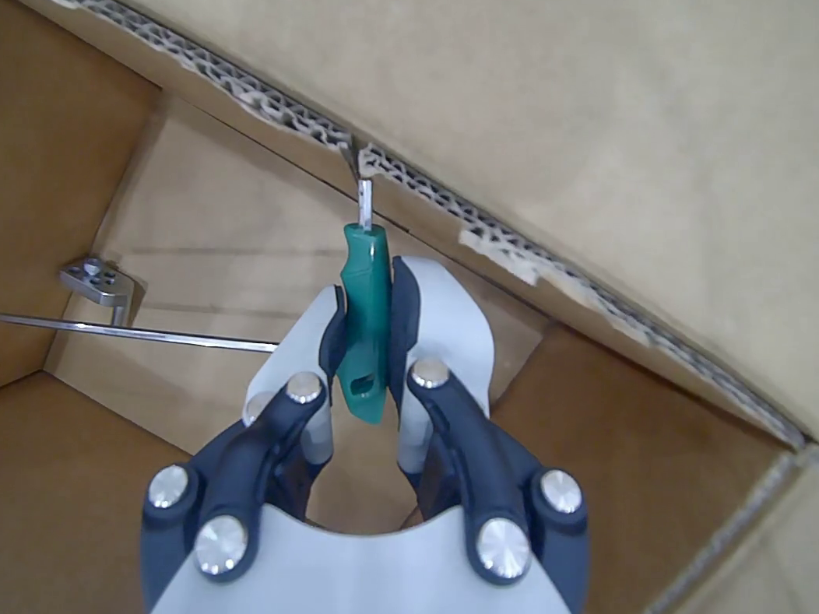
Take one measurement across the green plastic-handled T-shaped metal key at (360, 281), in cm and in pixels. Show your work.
Physical size ≈ 1.6 cm
Endpoints: (342, 281), (390, 283)
Size in pixels = √((390 − 342)² + (283 − 281)²) = 48 px
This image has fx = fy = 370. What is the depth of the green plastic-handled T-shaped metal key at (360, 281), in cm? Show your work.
Distance from the camera = focal length × physical size ÷ size in pixels = 370 × 1.6 ÷ 48 = 12.3 cm
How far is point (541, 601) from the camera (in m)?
0.053
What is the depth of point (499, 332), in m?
0.249
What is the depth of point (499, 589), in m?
0.054
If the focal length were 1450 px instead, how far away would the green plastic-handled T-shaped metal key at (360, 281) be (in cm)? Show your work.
Distance from the camera = focal length × physical size ÷ size in pixels = 1450 × 1.6 ÷ 48 = 48.3 cm
